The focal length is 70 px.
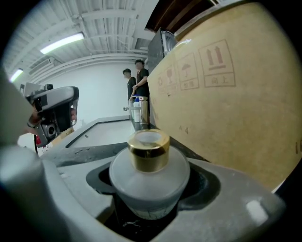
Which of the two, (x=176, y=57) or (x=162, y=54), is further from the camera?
(x=162, y=54)

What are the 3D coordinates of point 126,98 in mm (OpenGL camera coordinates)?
(-920, 784, -2449)

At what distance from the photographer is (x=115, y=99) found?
2309 mm

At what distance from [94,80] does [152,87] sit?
282.3cm

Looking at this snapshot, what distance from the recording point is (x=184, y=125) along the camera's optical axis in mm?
181

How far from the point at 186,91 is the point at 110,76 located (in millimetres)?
2871

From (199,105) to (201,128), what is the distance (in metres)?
0.048

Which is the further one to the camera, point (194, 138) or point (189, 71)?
point (194, 138)

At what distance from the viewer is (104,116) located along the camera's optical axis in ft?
7.454

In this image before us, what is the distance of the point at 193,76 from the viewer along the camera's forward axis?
0.112 m

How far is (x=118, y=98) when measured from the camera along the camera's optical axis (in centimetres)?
234.9

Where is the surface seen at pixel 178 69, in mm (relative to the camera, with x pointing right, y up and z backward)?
(62, 117, -140)

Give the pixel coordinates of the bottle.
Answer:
(149,175)

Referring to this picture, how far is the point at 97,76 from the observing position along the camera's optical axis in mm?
1899

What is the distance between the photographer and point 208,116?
0.109 metres

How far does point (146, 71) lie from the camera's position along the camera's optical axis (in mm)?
1376

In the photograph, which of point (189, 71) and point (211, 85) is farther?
point (189, 71)

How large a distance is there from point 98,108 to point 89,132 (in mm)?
2353
